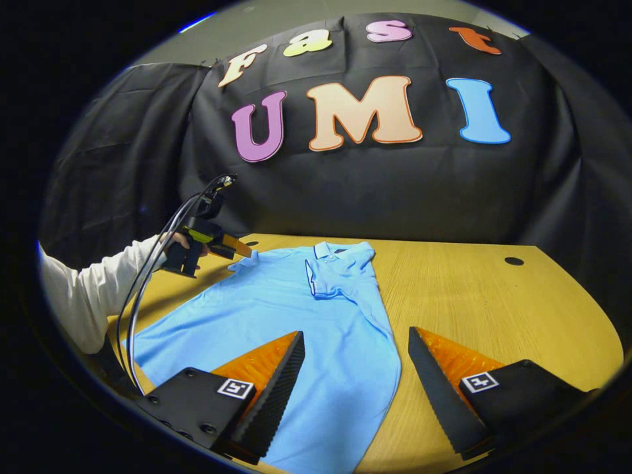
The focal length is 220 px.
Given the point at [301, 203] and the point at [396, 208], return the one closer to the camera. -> The point at [396, 208].
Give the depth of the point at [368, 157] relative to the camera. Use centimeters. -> Approximately 59.6cm.
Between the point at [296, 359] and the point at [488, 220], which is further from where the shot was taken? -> The point at [488, 220].
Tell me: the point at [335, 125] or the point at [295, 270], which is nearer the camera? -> The point at [295, 270].
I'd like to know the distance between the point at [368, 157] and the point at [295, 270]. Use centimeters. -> Approximately 43.8cm.
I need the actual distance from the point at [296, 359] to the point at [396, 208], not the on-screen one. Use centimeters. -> Approximately 59.5cm.
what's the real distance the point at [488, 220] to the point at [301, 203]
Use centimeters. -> Approximately 63.7cm.
